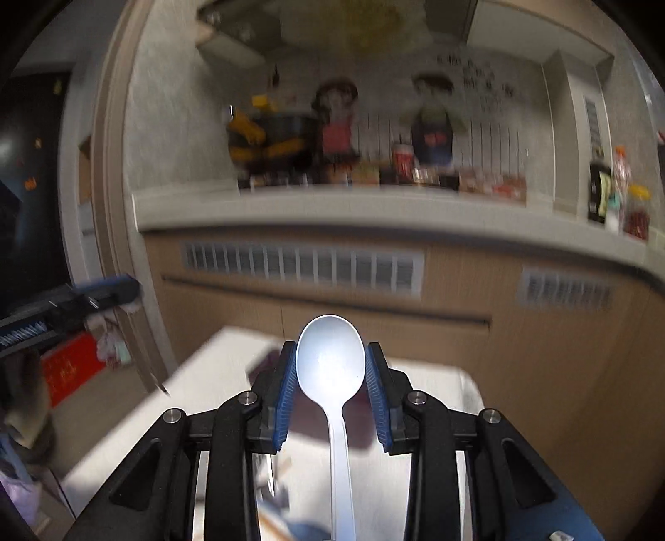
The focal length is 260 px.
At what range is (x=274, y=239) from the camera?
49.8 cm

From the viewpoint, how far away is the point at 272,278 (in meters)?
0.531

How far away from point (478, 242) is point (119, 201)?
34.88 inches

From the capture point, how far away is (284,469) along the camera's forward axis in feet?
0.907

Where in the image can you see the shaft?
(161, 386)

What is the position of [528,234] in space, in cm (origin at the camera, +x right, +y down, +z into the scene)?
(32.1, -7.8, 32.1)

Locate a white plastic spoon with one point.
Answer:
[331, 375]

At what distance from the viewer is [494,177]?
0.757 m

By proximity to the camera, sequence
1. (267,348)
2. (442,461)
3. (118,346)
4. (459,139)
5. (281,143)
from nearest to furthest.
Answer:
(442,461) → (267,348) → (281,143) → (459,139) → (118,346)

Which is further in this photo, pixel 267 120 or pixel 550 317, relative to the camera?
pixel 267 120

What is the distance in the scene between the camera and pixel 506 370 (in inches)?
16.94

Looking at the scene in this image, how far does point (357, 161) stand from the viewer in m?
0.909

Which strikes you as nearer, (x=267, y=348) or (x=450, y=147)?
(x=267, y=348)

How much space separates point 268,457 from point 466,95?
3.882 ft

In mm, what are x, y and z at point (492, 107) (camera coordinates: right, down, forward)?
(610, -662, 651)

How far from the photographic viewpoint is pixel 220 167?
3.046 ft

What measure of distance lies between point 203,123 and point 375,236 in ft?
2.804

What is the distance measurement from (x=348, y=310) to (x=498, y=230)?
1.047 feet

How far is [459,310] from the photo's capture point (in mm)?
429
